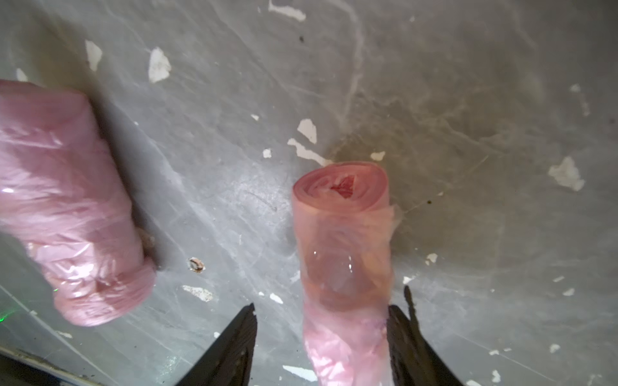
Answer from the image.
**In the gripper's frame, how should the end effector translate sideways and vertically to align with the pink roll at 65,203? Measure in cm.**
The gripper should go 10.2 cm to the left and 4.6 cm up.

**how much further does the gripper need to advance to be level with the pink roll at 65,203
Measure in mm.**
14 mm in the pointing direction.

